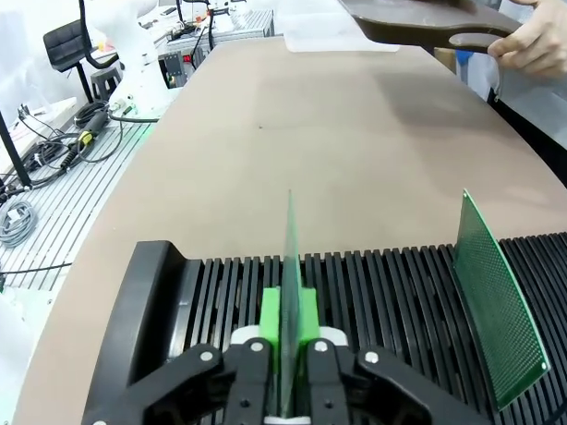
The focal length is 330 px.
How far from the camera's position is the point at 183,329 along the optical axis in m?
0.21

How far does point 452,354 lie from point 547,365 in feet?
0.30

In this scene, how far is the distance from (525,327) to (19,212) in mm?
900

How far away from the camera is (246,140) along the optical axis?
0.44m

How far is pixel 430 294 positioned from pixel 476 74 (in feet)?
7.21

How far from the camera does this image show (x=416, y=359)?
18.0 cm

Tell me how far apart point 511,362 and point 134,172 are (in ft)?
1.48

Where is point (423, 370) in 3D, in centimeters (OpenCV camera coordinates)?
(8.6, 9.7, 17.5)

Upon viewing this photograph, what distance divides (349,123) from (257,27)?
169.2 cm

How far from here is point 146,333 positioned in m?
0.19

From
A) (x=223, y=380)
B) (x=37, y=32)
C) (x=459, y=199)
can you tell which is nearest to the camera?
(x=223, y=380)

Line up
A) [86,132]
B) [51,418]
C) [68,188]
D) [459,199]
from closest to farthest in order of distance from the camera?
[51,418], [459,199], [68,188], [86,132]

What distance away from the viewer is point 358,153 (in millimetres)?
397

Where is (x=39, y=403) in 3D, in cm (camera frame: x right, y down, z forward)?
(-20.1, 15.5, 18.3)

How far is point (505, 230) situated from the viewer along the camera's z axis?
0.28 meters

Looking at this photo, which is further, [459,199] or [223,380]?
[459,199]

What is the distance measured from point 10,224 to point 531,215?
952mm

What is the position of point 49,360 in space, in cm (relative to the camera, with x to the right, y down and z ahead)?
(-20.4, 12.8, 21.4)

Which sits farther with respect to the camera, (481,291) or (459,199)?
(459,199)

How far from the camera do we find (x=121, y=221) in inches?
13.52

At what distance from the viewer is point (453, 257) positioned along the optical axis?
0.23 metres

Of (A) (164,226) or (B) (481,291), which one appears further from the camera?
(A) (164,226)

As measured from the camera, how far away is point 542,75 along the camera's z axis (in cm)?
28.8
